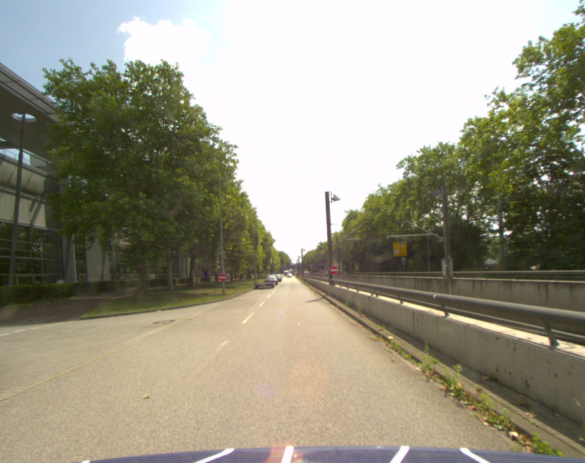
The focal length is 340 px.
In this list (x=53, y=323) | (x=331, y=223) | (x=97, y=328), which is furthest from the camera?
(x=331, y=223)

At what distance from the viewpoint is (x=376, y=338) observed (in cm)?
783

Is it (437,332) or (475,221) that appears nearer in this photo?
(437,332)

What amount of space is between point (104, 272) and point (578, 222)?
51.9 m

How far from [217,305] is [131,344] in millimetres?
9871

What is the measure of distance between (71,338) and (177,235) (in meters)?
12.1

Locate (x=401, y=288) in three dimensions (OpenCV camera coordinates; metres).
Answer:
(10.31, 5.40, 31.72)

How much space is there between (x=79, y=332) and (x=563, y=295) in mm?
17810

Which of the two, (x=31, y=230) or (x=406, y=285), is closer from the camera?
(x=406, y=285)

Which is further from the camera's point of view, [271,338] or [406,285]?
[406,285]

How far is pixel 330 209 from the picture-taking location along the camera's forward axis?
23087mm

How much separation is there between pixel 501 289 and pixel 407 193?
99.6ft

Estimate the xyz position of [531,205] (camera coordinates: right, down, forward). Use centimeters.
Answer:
(2065, -208, 3015)

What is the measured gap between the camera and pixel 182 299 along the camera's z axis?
22924 millimetres

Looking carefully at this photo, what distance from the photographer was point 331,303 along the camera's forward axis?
679 inches

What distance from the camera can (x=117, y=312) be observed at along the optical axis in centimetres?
1745

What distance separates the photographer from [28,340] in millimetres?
10680

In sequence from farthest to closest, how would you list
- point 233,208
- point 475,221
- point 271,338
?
point 475,221, point 233,208, point 271,338

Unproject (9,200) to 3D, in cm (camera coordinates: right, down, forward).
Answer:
(-3259, -342, 3981)

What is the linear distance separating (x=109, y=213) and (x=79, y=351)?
1759cm

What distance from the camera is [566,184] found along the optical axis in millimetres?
28776

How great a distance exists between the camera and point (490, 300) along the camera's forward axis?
17569mm

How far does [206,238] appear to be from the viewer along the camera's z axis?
87.6 feet
